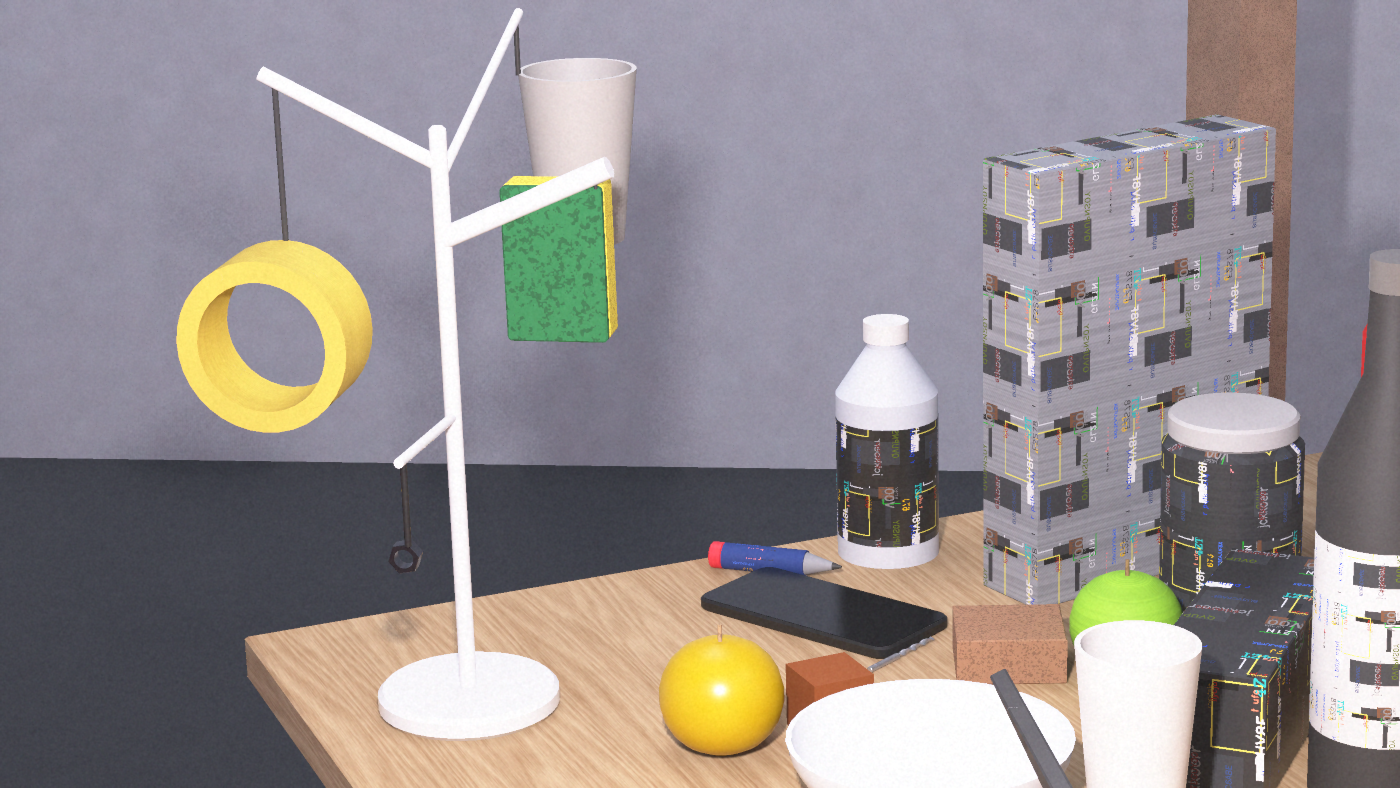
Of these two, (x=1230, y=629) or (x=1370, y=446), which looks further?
(x=1230, y=629)

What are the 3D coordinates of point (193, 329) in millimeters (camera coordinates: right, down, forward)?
(-286, -36, 1714)

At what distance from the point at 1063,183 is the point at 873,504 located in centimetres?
26.8

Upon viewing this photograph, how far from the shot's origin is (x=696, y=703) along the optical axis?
169.4 cm

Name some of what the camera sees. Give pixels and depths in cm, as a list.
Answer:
- jar [1228, 485]: 181.2 cm

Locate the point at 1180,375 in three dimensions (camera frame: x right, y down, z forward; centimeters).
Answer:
(30.8, -1.2, 194.5)

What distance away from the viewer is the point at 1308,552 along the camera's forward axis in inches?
79.10

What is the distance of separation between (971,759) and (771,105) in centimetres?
283.7

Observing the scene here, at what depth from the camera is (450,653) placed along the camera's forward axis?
188.5 cm

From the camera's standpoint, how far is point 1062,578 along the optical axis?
6.331 ft

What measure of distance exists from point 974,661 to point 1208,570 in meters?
0.155

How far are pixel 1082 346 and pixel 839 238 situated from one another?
2.621m

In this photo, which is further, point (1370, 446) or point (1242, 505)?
point (1242, 505)

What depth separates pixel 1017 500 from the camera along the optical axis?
6.298ft

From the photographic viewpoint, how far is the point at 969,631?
181.8 centimetres

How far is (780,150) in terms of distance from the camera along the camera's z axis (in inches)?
176.20

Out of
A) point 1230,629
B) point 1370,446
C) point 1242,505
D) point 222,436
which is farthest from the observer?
point 222,436

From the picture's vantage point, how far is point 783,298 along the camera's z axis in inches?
178.88
